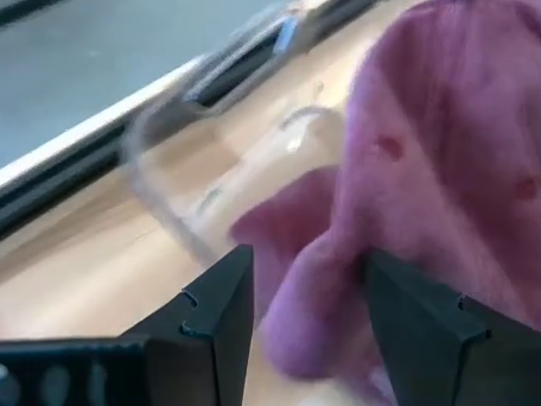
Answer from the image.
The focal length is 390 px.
the pink fabric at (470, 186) offset from gripper (L/R) (mm) ... right by 53
gripper advance to level with the pink fabric (mm) ... 23
the pink fabric vertical misalignment, end effector frame (mm) ... up by 15
